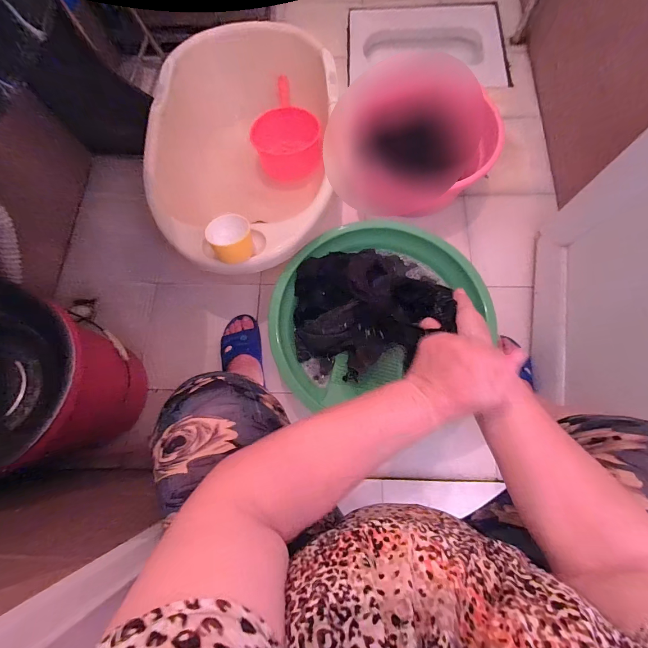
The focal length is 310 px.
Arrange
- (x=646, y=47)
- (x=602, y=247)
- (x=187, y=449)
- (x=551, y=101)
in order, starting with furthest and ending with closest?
1. (x=551, y=101)
2. (x=646, y=47)
3. (x=602, y=247)
4. (x=187, y=449)

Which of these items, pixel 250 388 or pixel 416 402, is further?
pixel 250 388

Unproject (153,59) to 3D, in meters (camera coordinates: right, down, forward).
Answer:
(-0.589, -0.912, 1.081)

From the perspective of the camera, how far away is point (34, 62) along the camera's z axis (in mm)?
743

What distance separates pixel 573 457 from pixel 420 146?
0.88 metres

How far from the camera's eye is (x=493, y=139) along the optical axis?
0.83m

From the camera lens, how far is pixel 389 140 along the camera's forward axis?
913 millimetres

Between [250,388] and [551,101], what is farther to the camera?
[551,101]

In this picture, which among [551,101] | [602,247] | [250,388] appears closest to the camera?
[250,388]

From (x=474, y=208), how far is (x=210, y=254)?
765mm

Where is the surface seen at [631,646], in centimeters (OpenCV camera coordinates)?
(20.0, 20.9, 20.4)

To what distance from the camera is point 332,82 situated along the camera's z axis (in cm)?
82.7

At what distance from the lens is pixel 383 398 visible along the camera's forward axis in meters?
0.33

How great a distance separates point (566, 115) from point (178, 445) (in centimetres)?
134.9

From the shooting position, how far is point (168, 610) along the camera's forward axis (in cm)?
16.7

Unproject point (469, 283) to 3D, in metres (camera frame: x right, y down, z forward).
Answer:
(0.332, -0.093, 0.718)

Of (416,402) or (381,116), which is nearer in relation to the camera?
(416,402)

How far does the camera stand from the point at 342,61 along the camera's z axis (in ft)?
3.79

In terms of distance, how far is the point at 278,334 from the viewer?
689 millimetres

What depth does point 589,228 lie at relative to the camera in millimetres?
670

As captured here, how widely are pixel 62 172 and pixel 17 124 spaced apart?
136mm

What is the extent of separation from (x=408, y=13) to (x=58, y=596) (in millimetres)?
1748

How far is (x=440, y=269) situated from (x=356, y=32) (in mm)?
1069
